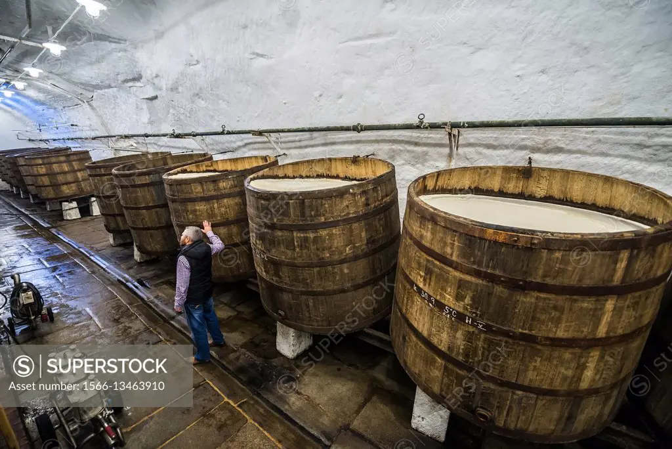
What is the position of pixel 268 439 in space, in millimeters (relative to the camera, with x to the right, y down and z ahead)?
(-528, 1686, 2330)

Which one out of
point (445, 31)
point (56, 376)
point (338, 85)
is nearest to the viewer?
point (56, 376)

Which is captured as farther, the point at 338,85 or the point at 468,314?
the point at 338,85

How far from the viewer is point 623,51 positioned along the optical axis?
229 cm

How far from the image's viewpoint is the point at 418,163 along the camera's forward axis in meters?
3.53

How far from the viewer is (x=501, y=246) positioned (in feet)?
4.39

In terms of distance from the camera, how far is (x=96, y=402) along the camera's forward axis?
7.46 feet

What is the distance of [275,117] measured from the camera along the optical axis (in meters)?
4.86

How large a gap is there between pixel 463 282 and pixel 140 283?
195 inches

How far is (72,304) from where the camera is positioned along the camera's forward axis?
169 inches

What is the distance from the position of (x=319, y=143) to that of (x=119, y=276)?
4.06 meters

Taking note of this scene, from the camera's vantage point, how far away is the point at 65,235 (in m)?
7.32

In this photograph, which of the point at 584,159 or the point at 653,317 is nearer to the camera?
the point at 653,317

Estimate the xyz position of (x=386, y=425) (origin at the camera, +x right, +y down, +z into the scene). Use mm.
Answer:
(399, 1597, 2359)

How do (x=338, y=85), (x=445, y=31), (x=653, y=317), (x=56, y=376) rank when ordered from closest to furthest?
(x=653, y=317)
(x=56, y=376)
(x=445, y=31)
(x=338, y=85)

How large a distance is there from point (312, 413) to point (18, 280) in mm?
4030

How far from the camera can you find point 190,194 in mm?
3584

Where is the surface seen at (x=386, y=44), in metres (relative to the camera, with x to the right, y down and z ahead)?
(0.59, -2.10, 3.46)

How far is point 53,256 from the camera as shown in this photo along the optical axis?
6.11 metres

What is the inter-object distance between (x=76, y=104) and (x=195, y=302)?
13507 millimetres

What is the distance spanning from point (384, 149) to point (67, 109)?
1568 cm

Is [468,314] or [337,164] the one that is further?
[337,164]

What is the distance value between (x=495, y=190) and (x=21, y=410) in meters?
4.05
